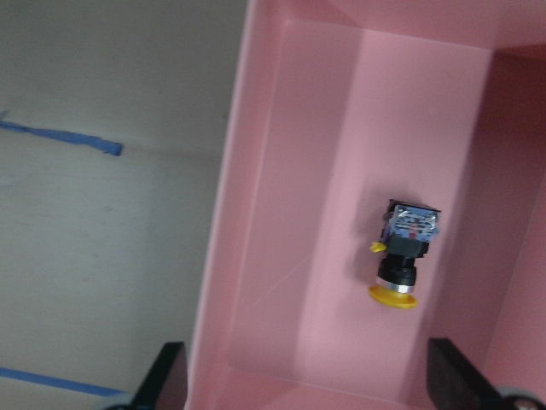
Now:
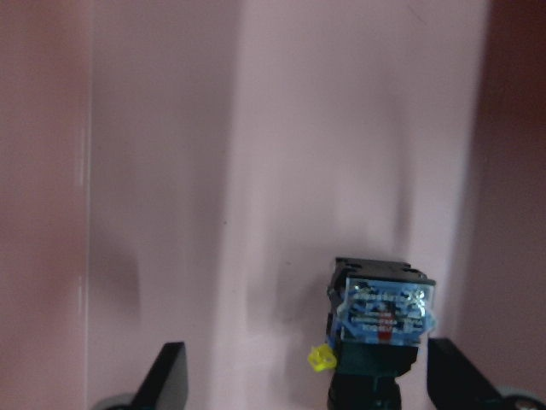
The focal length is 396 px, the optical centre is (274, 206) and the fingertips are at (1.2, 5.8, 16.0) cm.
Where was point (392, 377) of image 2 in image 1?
[414, 258]
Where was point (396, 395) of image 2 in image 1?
[414, 270]
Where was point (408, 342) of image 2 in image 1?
[424, 240]
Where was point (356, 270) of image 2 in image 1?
[401, 202]
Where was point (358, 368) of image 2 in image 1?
[397, 250]
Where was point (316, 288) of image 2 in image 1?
[376, 215]
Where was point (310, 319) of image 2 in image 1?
[371, 231]
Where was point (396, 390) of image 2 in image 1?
[414, 268]
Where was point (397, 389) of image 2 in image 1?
[415, 268]
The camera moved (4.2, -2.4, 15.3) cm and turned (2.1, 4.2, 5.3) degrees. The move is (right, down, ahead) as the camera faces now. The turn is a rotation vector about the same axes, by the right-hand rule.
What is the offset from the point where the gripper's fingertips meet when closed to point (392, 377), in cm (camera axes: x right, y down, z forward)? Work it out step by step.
Same point in image 1: (414, 258)
Lens distortion: small
Without the rotation = (414, 258) rotated by (-2.1, -4.2, -5.3) degrees = (387, 260)
Disparity in y = 260 - 377 = -117 px
Pixels from centre = 260 - 206 = 54 px
Depth = (focal length * move down - pixels from centre * move ahead) / disparity = (396 * (-2.4) - 54 * 15.3) / (-117) = (-950.4 - 826.2) / (-117) = -1776.6 / (-117) = 15.2 cm
Right of the camera = (x - centre x) * depth / focal length = (392 - 274) * 15.2 / 396 = 4.5 cm
Down from the camera = (y - centre y) * depth / focal length = (377 - 206) * 15.2 / 396 = 6.6 cm
Offset = (right, down, depth) - fingertips = (4.5, 6.6, 15.2) - (1.2, 5.8, 16.0) = (3.3, 0.8, -0.8) cm
Between the fingers? maybe
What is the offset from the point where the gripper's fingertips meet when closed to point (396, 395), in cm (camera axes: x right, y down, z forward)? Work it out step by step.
Same point in image 1: (414, 270)
Lens distortion: small
Without the rotation = (414, 270) rotated by (-2.1, -4.2, -5.3) degrees = (389, 272)
Disparity in y = 272 - 395 = -123 px
Pixels from centre = 272 - 206 = 66 px
Depth = (focal length * move down - pixels from centre * move ahead) / disparity = (396 * (-2.4) - 66 * 15.3) / (-123) = (-950.4 - 1009.8) / (-123) = -1960.2 / (-123) = 15.9 cm
Right of the camera = (x - centre x) * depth / focal length = (396 - 274) * 15.9 / 396 = 4.9 cm
Down from the camera = (y - centre y) * depth / focal length = (395 - 206) * 15.9 / 396 = 7.6 cm
Offset = (right, down, depth) - fingertips = (4.9, 7.6, 15.9) - (1.2, 5.8, 16.0) = (3.7, 1.8, -0.1) cm
Between the fingers? no
